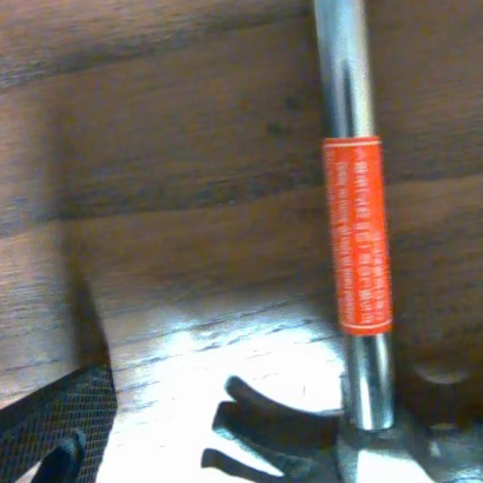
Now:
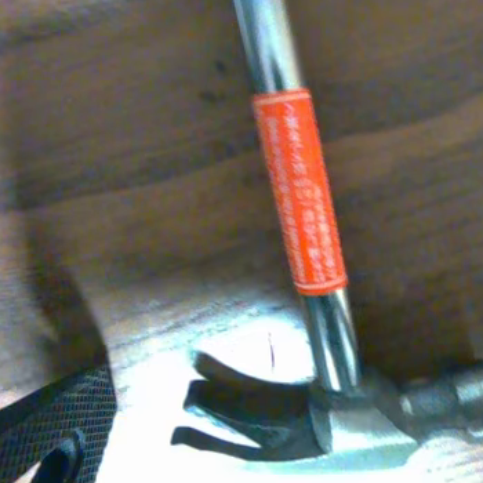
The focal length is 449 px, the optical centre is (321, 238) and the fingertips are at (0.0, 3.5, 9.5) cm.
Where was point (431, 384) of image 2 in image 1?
[459, 431]
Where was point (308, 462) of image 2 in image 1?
out of view
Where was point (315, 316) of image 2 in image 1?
[356, 355]
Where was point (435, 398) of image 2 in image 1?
[463, 446]
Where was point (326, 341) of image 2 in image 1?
[365, 381]
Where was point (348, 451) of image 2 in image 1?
out of view
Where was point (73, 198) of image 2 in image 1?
[130, 212]
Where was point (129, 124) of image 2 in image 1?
[194, 148]
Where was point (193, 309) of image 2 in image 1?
[233, 332]
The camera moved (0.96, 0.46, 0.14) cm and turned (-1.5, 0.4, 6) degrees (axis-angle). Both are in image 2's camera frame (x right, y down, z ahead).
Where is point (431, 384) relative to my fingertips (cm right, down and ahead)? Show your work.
In image 1: (459, 431)
Lens distortion: small
With the camera's turn undone = (459, 431) rotated by (1.5, -0.4, -6) degrees = (473, 402)
Shift in x = 473 - 431 = 42 px
Pixels from centre = 473 - 321 = 152 px
Depth = (focal length × move right - pixels from centre × move ahead) / shift = (449 × 0.96 - 152 × 0.14) / 42 = (431.04 - 21.28) / 42 = 409.76 / 42 = 9.8 cm
Right of the camera = (x - centre x) × depth / focal length = (431 - 321) × 9.8 / 449 = 2.4 cm
Down from the camera = (y - centre y) × depth / focal length = (384 - 238) × 9.8 / 449 = 3.2 cm
Offset = (right, down, depth) - fingertips = (2.4, 3.2, 9.8) - (0.0, 3.5, 9.5) = (2.4, -0.3, 0.3) cm
Between the fingers? maybe
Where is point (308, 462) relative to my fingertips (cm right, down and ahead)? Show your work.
In image 1: out of view, so can't triangulate
Estimated depth ≈ 9.4 cm
Right of the camera = (x - centre x) × depth / focal length = (308 - 321) × 9.4 / 449 = -0.3 cm
Down from the camera = (y - centre y) × depth / focal length = (462 - 238) × 9.4 / 449 = 4.7 cm
Offset = (right, down, depth) - fingertips = (-0.3, 4.7, 9.4) - (0.0, 3.5, 9.5) = (-0.3, 1.2, -0.1) cm
Between the fingers? maybe
